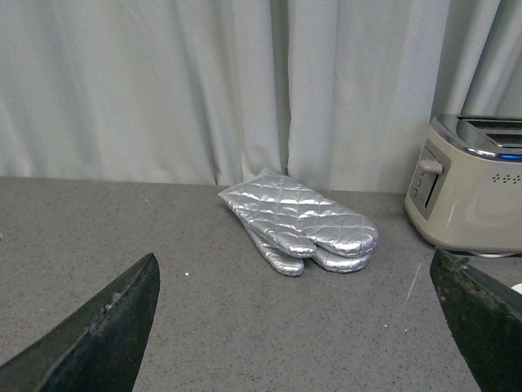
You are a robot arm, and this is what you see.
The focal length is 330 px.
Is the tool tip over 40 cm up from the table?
no
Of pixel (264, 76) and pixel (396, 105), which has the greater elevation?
pixel (264, 76)
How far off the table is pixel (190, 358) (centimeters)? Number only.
0.0
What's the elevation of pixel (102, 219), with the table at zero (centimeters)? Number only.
0.0
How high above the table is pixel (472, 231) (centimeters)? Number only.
5.7
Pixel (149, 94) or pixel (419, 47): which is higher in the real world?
pixel (419, 47)
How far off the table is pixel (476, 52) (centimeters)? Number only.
29.3
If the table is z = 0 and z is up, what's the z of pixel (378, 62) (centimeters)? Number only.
27.0
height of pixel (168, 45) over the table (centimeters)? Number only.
28.2
